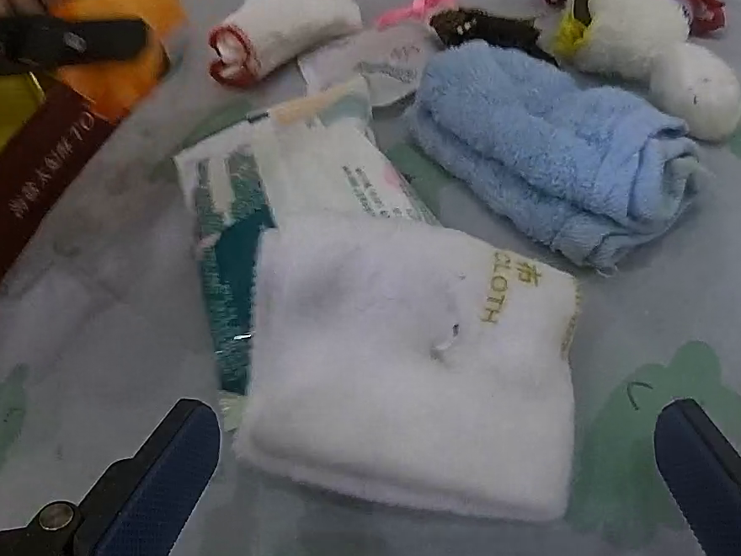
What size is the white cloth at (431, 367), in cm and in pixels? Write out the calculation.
Actual size ≈ 7.8 cm
Endpoints: (253, 344), (571, 385)
Apparent size = √((571 - 253)² + (385 - 344)²) = 321 px
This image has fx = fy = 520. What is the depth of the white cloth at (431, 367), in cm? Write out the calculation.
Depth = focal length × actual size / apparent size = 520 × 7.8 / 321 = 12.6 cm
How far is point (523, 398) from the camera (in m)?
0.115
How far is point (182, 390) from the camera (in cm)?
15.4
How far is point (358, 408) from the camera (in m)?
0.113
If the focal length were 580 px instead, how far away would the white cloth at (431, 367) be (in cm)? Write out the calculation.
Depth = focal length × actual size / apparent size = 580 × 7.8 / 321 = 14.1 cm
